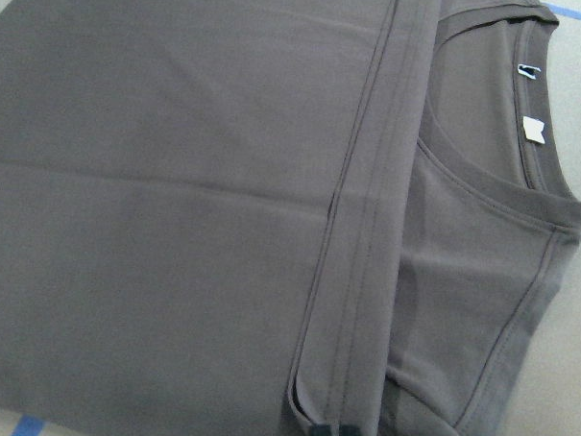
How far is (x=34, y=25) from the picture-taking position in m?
0.29

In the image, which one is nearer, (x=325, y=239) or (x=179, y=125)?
(x=325, y=239)

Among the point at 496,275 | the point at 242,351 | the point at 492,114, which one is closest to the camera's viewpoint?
the point at 242,351

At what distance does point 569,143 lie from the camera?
0.908 ft

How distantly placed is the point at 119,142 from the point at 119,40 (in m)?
0.09

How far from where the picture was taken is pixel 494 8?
0.34 metres

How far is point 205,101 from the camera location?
0.886 feet

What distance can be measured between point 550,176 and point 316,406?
193mm

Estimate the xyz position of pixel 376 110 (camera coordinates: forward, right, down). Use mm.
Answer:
(276, 54, -67)

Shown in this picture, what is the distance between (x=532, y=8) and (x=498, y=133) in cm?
14.3

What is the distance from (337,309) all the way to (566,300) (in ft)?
0.39

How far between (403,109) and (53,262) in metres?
0.21

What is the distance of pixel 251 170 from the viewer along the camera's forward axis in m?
0.25

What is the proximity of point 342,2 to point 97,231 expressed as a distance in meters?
0.24

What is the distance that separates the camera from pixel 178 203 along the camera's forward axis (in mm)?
234

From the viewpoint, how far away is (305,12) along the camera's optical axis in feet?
1.05

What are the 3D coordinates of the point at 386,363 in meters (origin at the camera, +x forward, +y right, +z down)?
(0.199, 0.043, 0.065)

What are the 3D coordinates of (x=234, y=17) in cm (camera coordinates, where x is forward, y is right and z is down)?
(31.0, -3.9, -14.0)

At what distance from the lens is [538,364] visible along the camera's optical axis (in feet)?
0.68

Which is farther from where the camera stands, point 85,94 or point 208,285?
point 85,94

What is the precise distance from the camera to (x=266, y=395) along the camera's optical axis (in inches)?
7.37

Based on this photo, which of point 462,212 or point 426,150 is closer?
point 462,212

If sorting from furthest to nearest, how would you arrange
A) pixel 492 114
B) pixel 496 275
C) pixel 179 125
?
1. pixel 492 114
2. pixel 179 125
3. pixel 496 275
